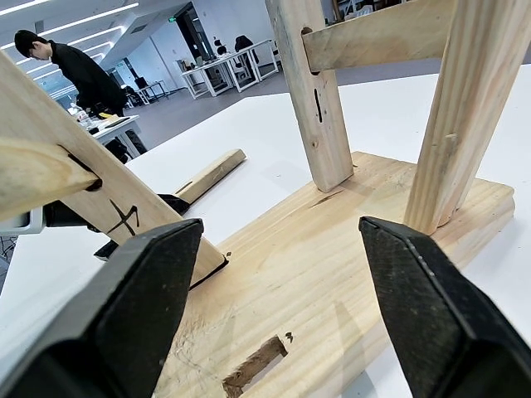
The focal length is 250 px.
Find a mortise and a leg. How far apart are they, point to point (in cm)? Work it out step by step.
Mortise: pixel (271, 348), depth: about 13.6 cm
Leg: pixel (314, 93), depth: about 19.0 cm
Gap in the image plane: about 16.6 cm
Depth gap = 19.0 - 13.6 = 5.4 cm
Straight-line distance = sqrt(gap in the image plane^2 + depth gap^2) = sqrt(16.6^2 + 5.4^2) = 17.5 cm
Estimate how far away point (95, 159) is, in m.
0.146
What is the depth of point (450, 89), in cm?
10.3
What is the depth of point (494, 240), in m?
0.159
